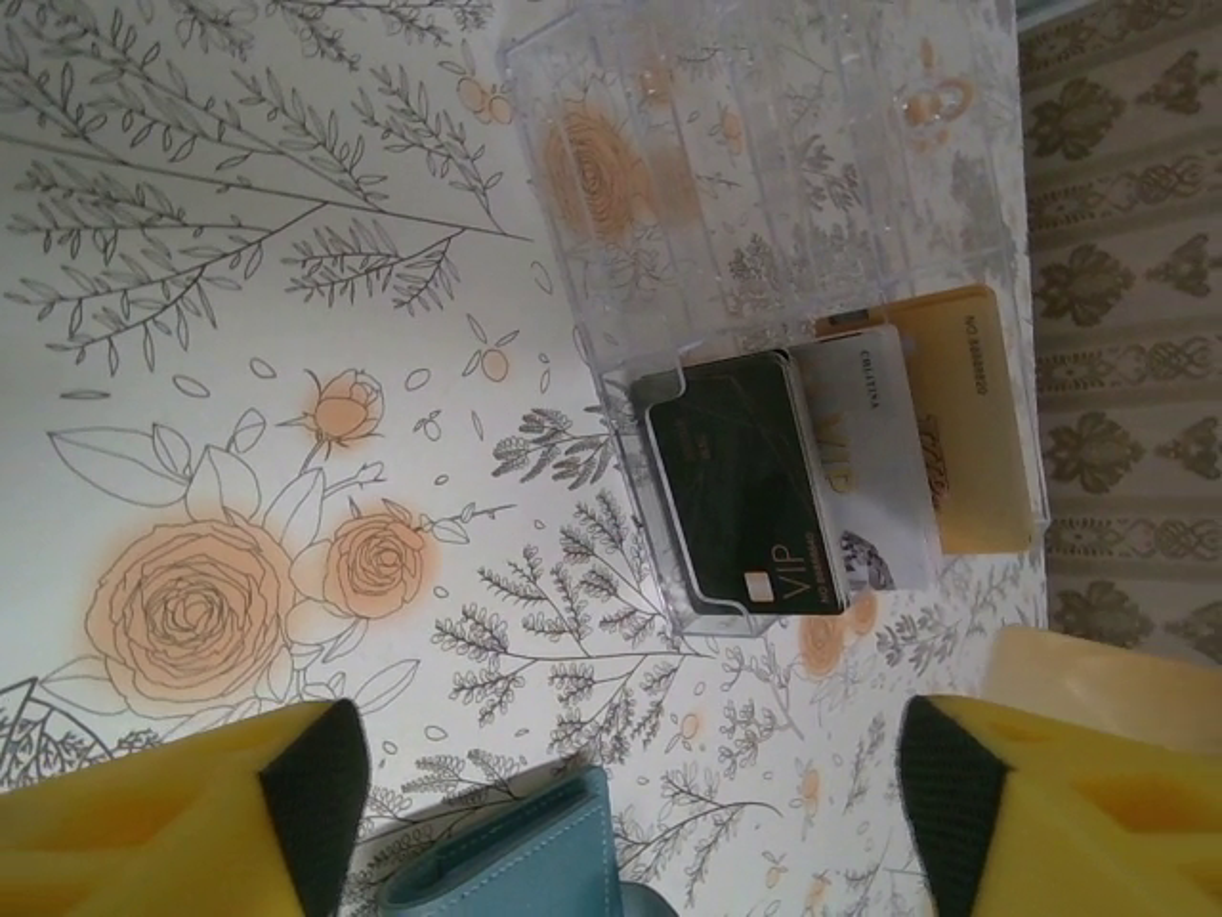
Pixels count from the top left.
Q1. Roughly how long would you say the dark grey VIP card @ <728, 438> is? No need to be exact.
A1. It's about 9 centimeters long.

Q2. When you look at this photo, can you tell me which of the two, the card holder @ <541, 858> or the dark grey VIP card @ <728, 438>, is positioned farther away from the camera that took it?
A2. The dark grey VIP card is the more distant one.

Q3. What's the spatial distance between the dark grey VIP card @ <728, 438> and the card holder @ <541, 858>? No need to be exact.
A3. Somewhere around 13 centimeters.

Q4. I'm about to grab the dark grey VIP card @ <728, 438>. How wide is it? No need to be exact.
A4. 5 centimeters

